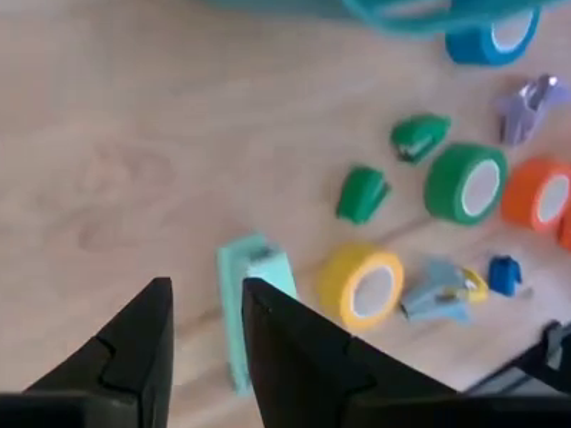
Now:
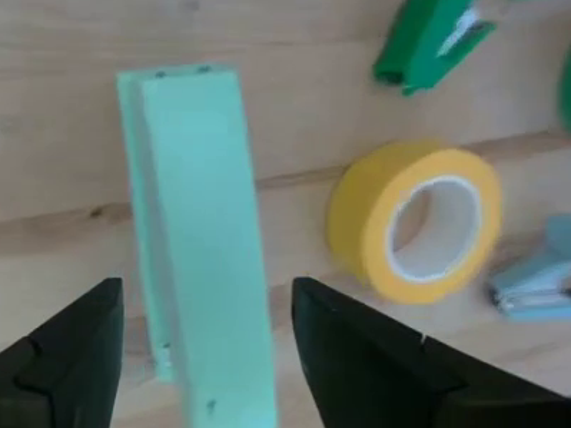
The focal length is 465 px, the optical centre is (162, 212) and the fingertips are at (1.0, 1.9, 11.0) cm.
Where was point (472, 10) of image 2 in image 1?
[382, 181]
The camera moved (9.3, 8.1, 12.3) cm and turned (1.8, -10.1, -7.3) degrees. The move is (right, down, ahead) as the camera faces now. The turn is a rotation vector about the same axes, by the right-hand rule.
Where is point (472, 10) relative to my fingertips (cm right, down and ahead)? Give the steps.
In image 1: (382, 181)
Lens distortion: small
Corrected for the turn = (382, 181) rotated by (-1.8, 10.1, 7.3) degrees = (494, 230)
Shift in y = 230 - 10 = 220 px
Pixels from centre = 230 - 212 = 18 px
Depth = (focal length * move down - pixels from centre * move ahead) / shift = (465 * 8.1 - 18 * 12.3) / 220 = (3766.5 - 221.4) / 220 = 3545.1 / 220 = 16.1 cm
Right of the camera ≈ 10.9 cm
Down from the camera ≈ -7.1 cm
Offset = (right, down, depth) - fingertips = (10.9, -7.1, 16.1) - (1.0, 1.9, 11.0) = (9.9, -9.0, 5.1) cm
If I closed now, would that point be between the fingertips? no
